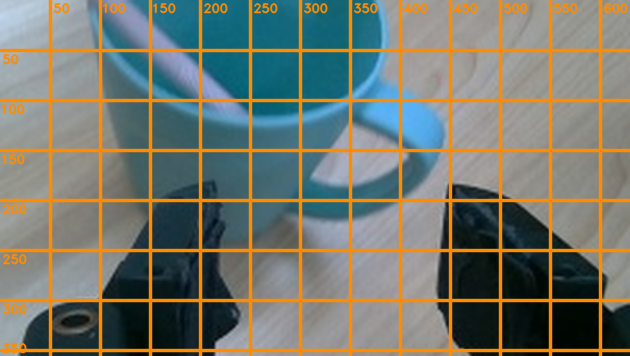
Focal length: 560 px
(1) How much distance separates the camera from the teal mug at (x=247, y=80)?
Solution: Maybe 0.237 meters.
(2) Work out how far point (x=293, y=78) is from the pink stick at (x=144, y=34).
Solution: Straight line: 0.079 meters.
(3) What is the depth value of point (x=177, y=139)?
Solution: 0.154 meters from the camera.
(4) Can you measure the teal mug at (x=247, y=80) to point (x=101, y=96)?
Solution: It comes to 0.071 meters.
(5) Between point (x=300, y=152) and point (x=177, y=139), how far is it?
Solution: It comes to 0.036 meters.
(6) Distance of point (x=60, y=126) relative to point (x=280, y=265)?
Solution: ~0.114 meters
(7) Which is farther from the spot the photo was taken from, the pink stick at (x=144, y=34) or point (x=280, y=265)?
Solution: Farther: point (x=280, y=265)
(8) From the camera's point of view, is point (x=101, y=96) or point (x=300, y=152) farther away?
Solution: Point (x=101, y=96) is the farther one.
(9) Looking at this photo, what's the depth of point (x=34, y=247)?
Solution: Approximately 0.210 meters.
